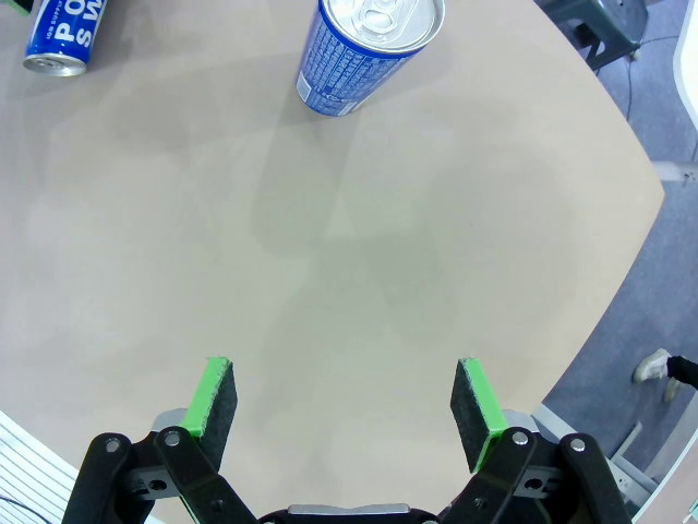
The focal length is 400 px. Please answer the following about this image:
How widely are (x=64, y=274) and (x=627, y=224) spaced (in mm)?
514

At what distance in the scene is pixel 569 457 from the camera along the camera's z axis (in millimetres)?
78

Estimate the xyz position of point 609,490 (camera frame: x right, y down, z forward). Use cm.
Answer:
(5.8, 4.9, 6.5)

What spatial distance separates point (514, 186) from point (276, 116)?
0.639 ft

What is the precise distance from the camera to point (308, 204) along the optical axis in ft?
0.888

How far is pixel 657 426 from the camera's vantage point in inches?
67.72

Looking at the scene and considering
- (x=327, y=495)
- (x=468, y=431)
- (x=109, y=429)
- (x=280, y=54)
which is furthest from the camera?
(x=327, y=495)

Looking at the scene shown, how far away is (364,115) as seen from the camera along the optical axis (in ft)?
0.876

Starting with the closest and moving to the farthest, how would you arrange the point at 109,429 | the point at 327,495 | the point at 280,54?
the point at 280,54, the point at 109,429, the point at 327,495

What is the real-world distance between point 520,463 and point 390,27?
15.7cm

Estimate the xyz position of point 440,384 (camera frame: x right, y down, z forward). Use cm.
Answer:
(7.5, 9.7, 32.0)

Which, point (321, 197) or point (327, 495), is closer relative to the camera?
point (321, 197)

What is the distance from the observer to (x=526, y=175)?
0.301 meters

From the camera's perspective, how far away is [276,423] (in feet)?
0.972

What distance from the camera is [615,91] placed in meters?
1.244

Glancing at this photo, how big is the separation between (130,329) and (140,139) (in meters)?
0.138

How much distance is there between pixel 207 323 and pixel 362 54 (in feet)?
0.688

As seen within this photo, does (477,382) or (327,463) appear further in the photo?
(327,463)

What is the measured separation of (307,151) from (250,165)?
1.59 inches

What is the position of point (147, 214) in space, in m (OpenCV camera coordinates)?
(-0.143, -0.039, 0.248)

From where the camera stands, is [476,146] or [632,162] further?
[632,162]

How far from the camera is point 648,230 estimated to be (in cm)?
34.6

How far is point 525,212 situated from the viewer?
1.007 feet
